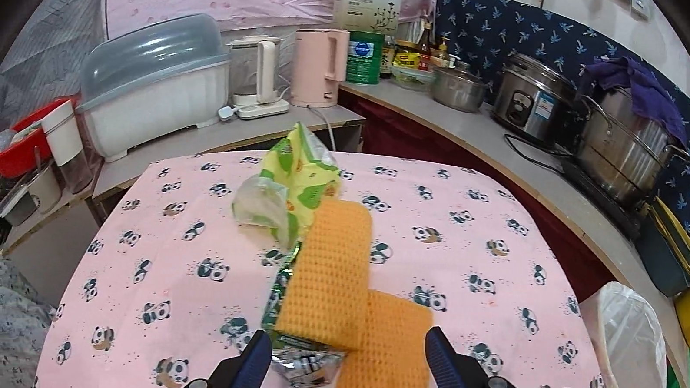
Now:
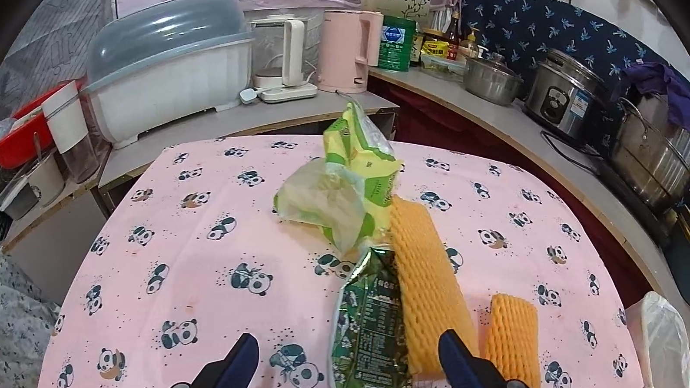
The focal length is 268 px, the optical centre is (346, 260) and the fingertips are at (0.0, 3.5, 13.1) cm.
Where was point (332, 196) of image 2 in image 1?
[265, 202]
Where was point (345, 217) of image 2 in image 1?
[277, 218]
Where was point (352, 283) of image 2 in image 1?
[284, 269]
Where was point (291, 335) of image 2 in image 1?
[239, 311]
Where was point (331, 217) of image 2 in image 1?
[272, 219]
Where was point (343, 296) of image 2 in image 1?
[276, 280]
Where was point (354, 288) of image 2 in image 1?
[285, 273]
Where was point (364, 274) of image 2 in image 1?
[293, 262]
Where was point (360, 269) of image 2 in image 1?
[290, 258]
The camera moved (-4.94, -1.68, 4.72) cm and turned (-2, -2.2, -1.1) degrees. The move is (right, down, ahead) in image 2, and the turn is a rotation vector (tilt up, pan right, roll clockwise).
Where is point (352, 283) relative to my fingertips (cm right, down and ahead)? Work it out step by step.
In image 1: (284, 269)
Lens distortion: small
With the camera's turn undone = (284, 269) rotated by (2, 2.2, 1.1) degrees = (295, 259)
Disparity in x = 295 - 352 = -57 px
Pixels from centre = 295 - 346 = -51 px
Depth = (focal length · move right - pixels from centre · move ahead) / disparity = (268 · (-4.94) - (-51) · 4.72) / (-57) = (-1323.92 - (-240.72)) / (-57) = -1083.2 / (-57) = 19.0 cm
Right of the camera = (x - centre x) · depth / focal length = (352 - 346) · 19.0 / 268 = 0.4 cm
Down from the camera = (y - centre y) · depth / focal length = (283 - 260) · 19.0 / 268 = 1.6 cm
Offset = (right, down, depth) - fingertips = (0.4, 1.6, 19.0) - (0.0, 3.5, 13.1) = (0.4, -1.9, 5.9) cm
Would closing now pinch that exact spot? no
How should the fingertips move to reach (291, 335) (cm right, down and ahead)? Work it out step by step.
In image 1: (239, 311)
Lens distortion: too large to triangulate
Depth ≈ 18.0 cm
Right of the camera ≈ -3.9 cm
Down from the camera ≈ 5.3 cm
Offset = (right, down, depth) - fingertips = (-3.9, 5.3, 18.0) - (0.0, 3.5, 13.1) = (-3.9, 1.8, 4.9) cm
Would closing now pinch that exact spot? no
